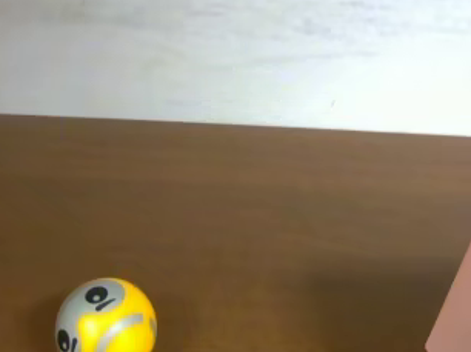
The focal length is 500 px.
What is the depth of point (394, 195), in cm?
48.7
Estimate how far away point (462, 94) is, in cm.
58.3
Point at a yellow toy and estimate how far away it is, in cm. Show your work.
Position in the image: (106, 318)
Opposite edges: (56, 329), (156, 329)
Apparent span = 156 - 56 = 100 px
Actual span ~ 5.7 cm
Distance from the camera = focal length * actual span / apparent span = 500 * 5.7 / 100 = 28.5 cm
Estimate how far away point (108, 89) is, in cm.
60.5
